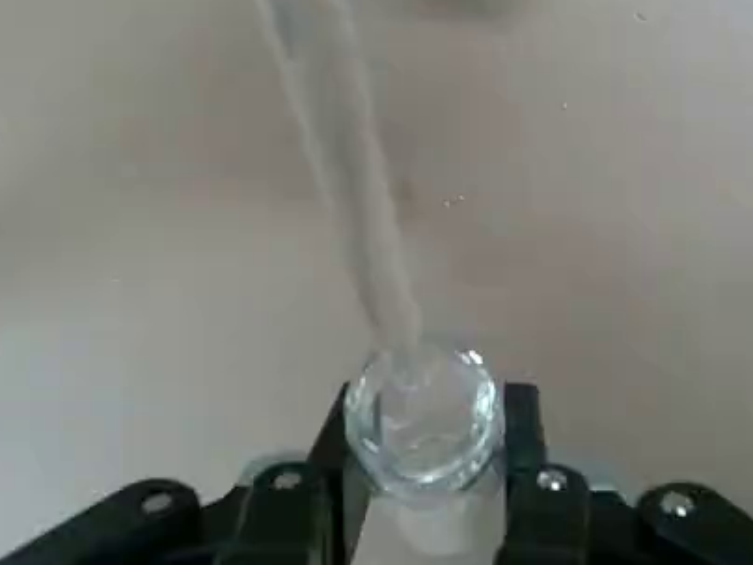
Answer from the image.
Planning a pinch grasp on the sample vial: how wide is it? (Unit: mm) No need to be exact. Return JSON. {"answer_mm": 29}
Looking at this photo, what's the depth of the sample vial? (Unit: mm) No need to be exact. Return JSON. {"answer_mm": 122}
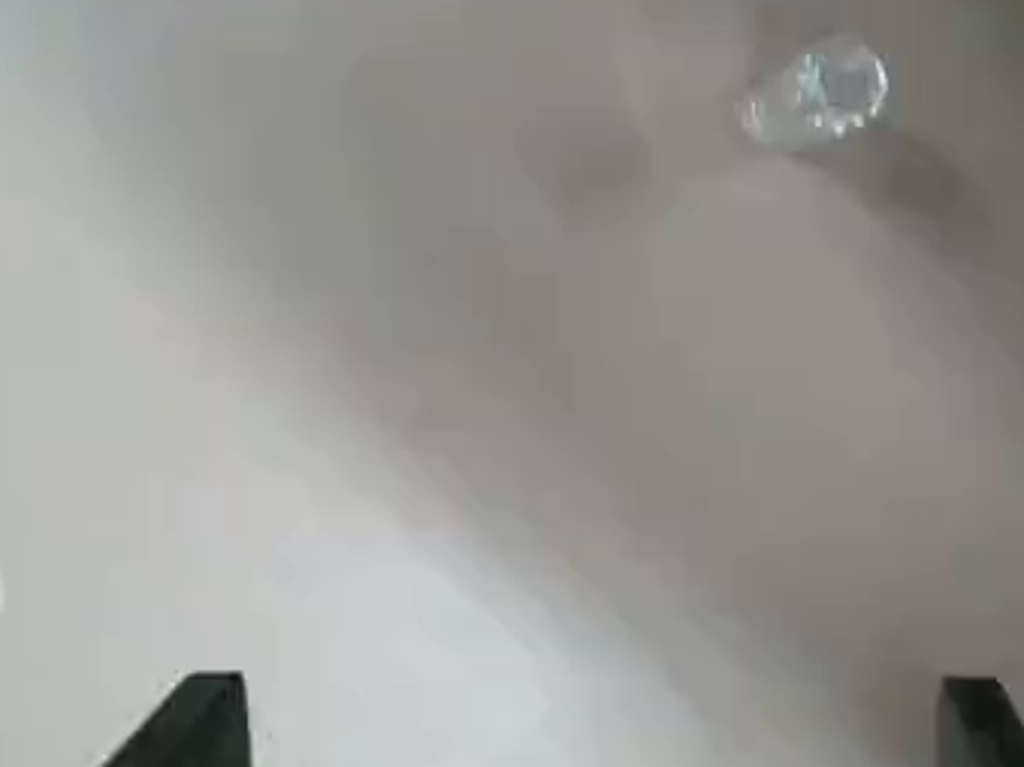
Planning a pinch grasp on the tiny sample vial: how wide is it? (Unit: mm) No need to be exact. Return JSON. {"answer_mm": 34}
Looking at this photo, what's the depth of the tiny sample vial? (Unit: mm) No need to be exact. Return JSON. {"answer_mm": 403}
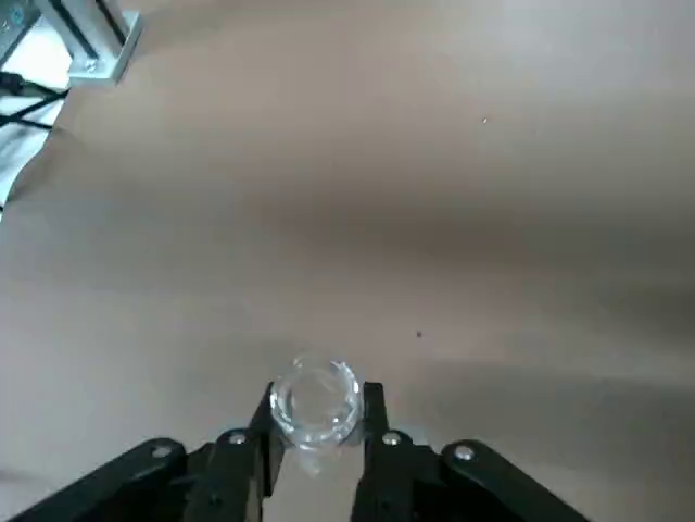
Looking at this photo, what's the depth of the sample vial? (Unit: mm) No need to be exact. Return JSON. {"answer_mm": 130}
